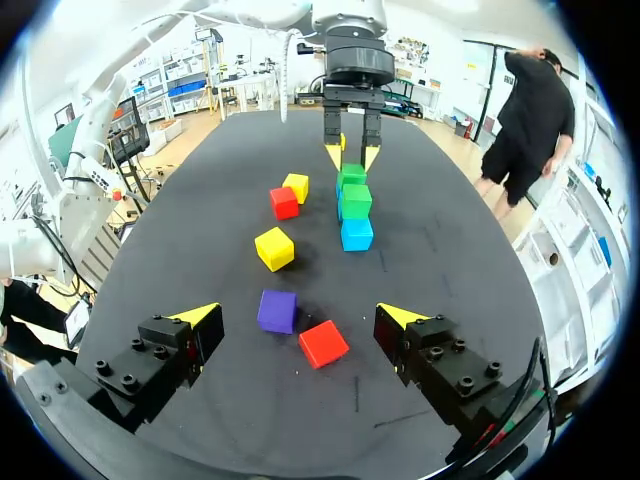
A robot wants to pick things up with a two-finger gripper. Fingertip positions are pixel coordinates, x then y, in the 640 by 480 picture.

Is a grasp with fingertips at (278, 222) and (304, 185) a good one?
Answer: Yes

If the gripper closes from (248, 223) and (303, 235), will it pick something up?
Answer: No

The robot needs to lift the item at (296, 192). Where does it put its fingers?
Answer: [[265, 196], [314, 206]]

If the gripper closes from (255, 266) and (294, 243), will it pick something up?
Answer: Yes

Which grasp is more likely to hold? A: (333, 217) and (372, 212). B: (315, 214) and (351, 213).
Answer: A

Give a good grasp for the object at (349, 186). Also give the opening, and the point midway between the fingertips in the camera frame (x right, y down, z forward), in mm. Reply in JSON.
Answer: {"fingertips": [[332, 219], [375, 218]], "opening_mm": 53, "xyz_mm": [57, -16, 245]}

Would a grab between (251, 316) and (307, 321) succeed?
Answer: Yes

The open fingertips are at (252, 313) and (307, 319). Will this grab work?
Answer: Yes

